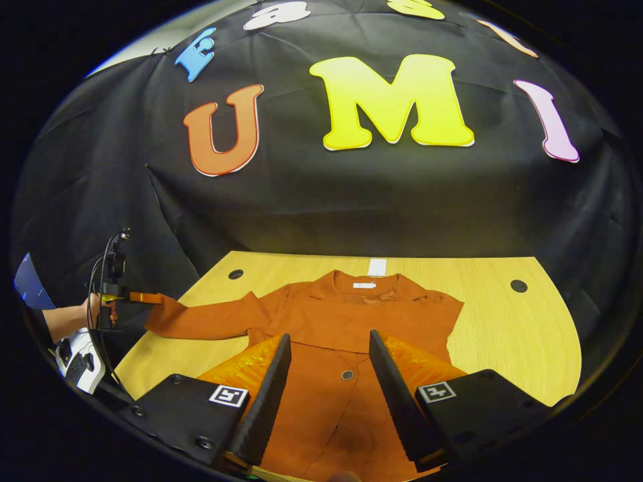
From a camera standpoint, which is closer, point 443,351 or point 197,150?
point 443,351

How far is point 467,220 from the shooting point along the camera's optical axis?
488mm

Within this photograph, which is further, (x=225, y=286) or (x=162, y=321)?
(x=225, y=286)

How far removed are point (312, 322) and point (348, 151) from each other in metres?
0.457

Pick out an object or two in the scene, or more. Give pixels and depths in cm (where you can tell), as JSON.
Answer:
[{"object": "table", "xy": [500, 335]}, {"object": "white tag", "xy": [377, 267], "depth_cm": 61.3}, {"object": "shirt", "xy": [339, 335], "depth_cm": 38.1}]

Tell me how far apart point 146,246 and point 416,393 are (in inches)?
39.12

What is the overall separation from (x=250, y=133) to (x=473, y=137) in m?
0.586

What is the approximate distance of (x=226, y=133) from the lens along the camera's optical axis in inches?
20.51

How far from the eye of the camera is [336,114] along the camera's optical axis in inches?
17.26

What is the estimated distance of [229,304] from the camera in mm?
541

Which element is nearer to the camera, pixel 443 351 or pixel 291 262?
pixel 443 351

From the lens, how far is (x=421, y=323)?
1.227ft

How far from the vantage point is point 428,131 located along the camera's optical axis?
394 millimetres

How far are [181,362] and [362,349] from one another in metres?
0.426

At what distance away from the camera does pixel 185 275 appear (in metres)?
0.836

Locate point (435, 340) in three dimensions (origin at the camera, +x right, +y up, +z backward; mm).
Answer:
(216, -215, -328)

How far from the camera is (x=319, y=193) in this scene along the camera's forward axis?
0.567 metres

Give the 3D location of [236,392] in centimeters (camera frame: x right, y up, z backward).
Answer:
(-3.6, -7.1, -6.3)
